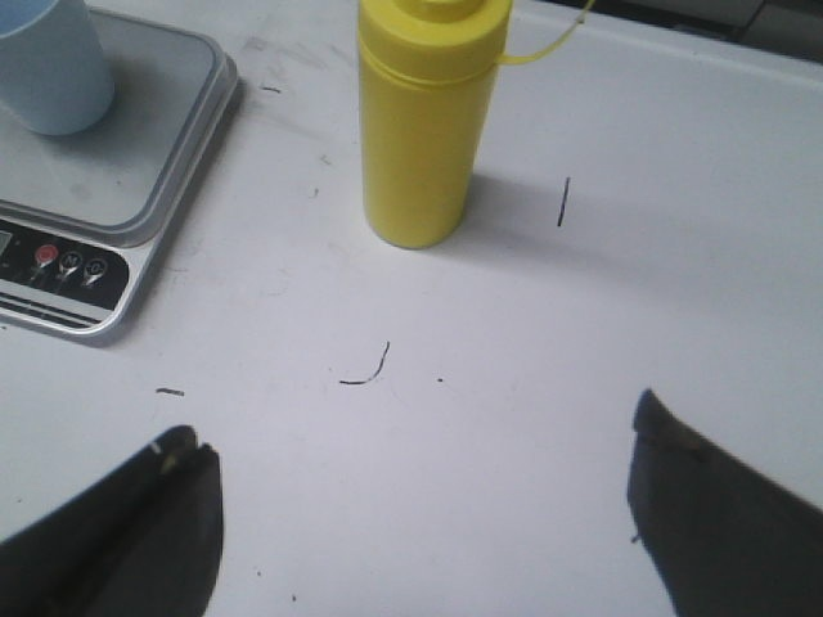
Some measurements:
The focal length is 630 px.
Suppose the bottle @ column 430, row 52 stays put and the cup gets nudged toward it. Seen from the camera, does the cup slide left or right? right
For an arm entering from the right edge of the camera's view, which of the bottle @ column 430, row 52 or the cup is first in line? the bottle
